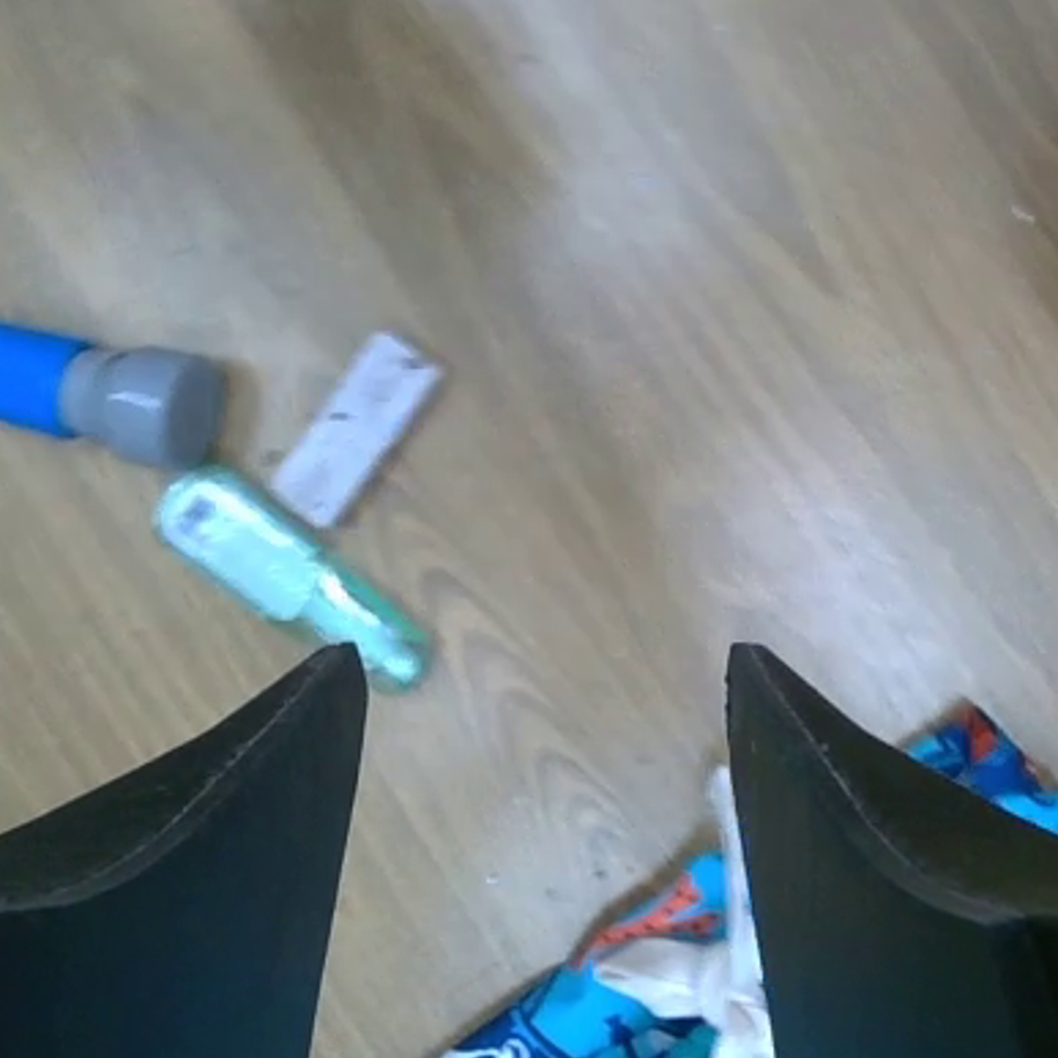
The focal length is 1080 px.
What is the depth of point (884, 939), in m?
0.071
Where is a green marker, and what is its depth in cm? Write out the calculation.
Position in the image: (214, 520)
Edges: (170, 485), (422, 672)
Size in the image = √((422 − 170)² + (672 − 485)²) = 314 px
Actual size ≈ 8.6 cm
Distance from the camera = focal length × actual size / size in the image = 1080 × 8.6 / 314 = 29.6 cm
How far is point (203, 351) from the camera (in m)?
0.303
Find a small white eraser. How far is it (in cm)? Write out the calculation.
Position in the image: (392, 378)
Edges: (297, 513), (413, 348)
Size in the image = √((413 − 297)² + (513 − 348)²) = 202 px
Actual size ≈ 5.5 cm
Distance from the camera = focal length × actual size / size in the image = 1080 × 5.5 / 202 = 29.4 cm
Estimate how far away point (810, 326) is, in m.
0.293
